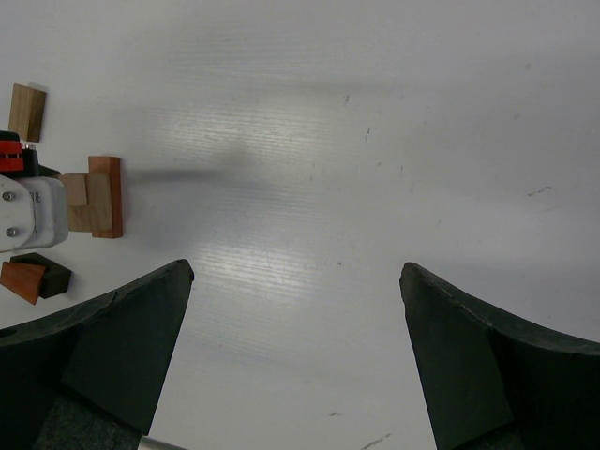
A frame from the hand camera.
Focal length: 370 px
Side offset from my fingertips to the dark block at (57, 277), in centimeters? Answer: left by 28.8 centimeters
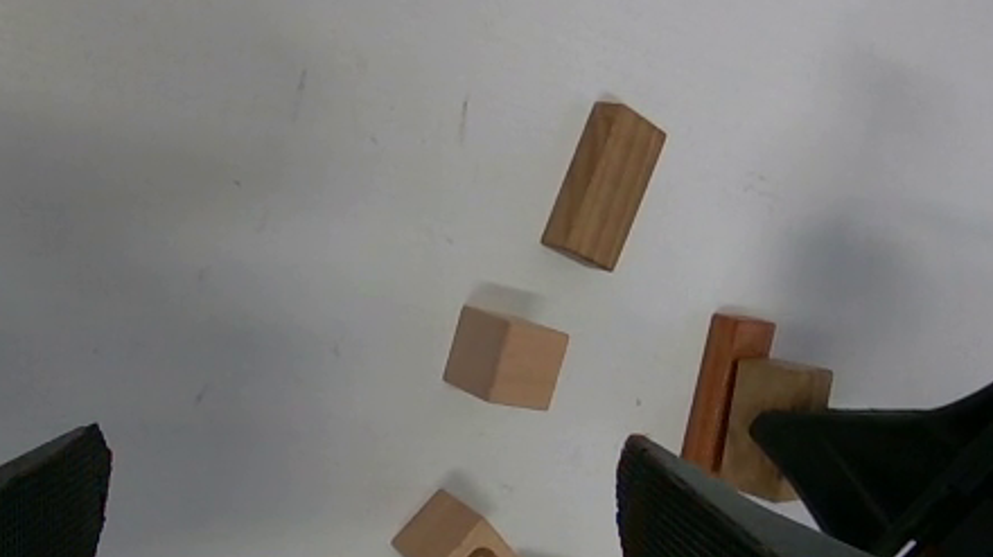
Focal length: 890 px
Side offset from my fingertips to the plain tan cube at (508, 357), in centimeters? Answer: right by 4.6 centimeters
